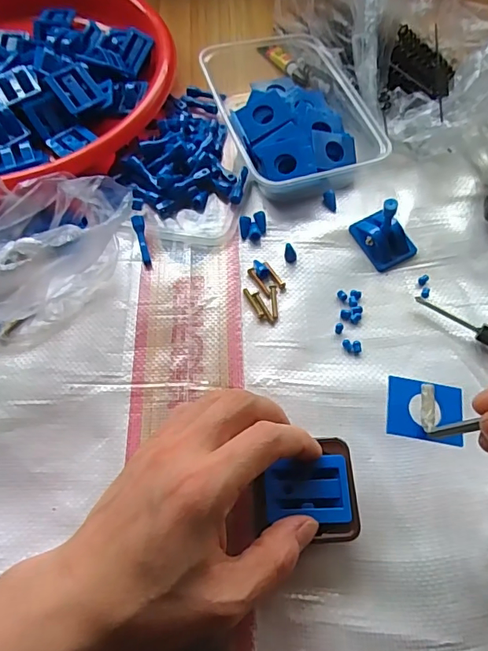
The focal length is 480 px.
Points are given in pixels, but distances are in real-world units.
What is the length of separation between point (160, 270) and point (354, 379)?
0.537 ft

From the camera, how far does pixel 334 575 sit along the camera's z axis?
0.850 feet

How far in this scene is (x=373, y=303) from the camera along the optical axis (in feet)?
1.122

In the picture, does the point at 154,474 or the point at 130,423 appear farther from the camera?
the point at 130,423

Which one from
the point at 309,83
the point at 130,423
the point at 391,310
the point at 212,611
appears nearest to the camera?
the point at 212,611

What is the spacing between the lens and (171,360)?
32.3 centimetres

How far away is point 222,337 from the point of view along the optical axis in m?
0.330

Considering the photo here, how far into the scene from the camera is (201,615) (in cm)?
20.1

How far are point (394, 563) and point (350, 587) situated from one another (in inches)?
1.09

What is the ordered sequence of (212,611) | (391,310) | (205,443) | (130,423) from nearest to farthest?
1. (212,611)
2. (205,443)
3. (130,423)
4. (391,310)

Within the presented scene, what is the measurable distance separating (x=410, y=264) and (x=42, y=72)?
360 mm

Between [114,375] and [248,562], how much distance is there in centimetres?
15.5

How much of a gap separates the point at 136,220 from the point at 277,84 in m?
0.199

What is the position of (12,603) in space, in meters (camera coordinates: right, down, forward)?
(-0.098, 0.118, 0.203)

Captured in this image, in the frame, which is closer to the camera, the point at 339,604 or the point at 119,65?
the point at 339,604

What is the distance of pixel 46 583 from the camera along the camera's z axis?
207mm

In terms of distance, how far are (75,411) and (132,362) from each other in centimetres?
4.7

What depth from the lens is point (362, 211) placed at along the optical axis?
1.260 ft

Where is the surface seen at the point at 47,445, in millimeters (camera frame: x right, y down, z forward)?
(-123, 75, 300)

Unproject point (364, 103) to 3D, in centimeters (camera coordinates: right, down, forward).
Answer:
(10.1, -18.5, 39.8)

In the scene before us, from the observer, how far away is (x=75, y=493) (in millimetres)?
284

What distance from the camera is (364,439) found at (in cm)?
29.4

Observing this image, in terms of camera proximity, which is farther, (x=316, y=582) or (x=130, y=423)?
(x=130, y=423)
